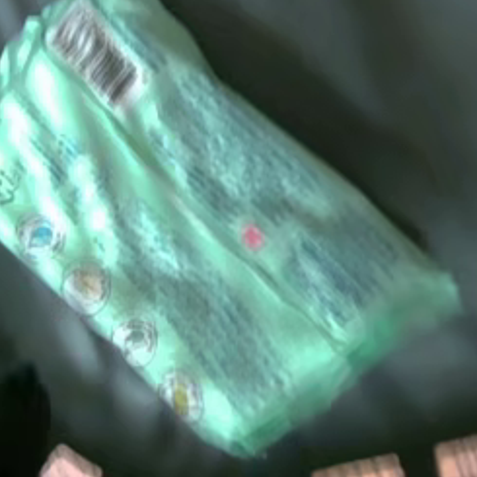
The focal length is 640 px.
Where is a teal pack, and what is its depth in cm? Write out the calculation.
Position in the image: (203, 240)
Edge pixels: (6, 46), (349, 381)
Apparent size = √((349 - 6)² + (381 - 46)²) = 479 px
Real size ≈ 12.7 cm
Depth = focal length × real size / apparent size = 640 × 12.7 / 479 = 17.0 cm
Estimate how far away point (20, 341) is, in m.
0.19
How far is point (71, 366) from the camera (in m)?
0.20
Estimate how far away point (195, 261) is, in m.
0.16
